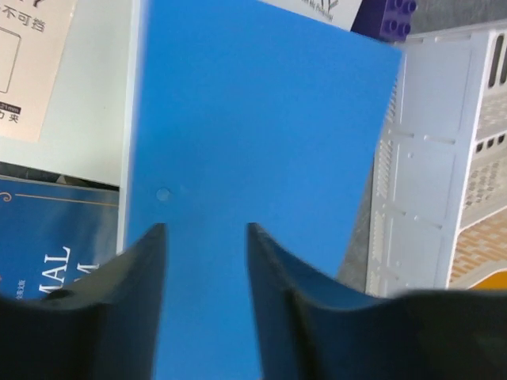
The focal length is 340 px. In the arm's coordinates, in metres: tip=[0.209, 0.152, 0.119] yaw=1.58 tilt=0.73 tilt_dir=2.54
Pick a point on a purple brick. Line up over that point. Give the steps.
Purple brick: at (383, 20)
Where the gripper would land: (162, 193)
Error right in the image ≈ 0.187 m
Error up in the image ≈ 0.106 m
Image right, in the arm's axes = (cos(yaw), sin(yaw)) = (cos(1.58), sin(1.58)) = (-0.009, 1.000)
Image up, in the arm's axes = (-sin(yaw), cos(yaw)) = (-1.000, -0.009)
Move = error right × image right + error up × image up = 0.187 × (-0.009, 1.000) + 0.106 × (-1.000, -0.009) = (-0.108, 0.186) m
Goal = tip + move = (0.209, 0.152) + (-0.108, 0.186) = (0.101, 0.338) m
Distance to move = √((-0.108)² + 0.186²) = 0.215 m
Lined up already (within 0.02 m)? 0.215 ≥ 0.02, so no
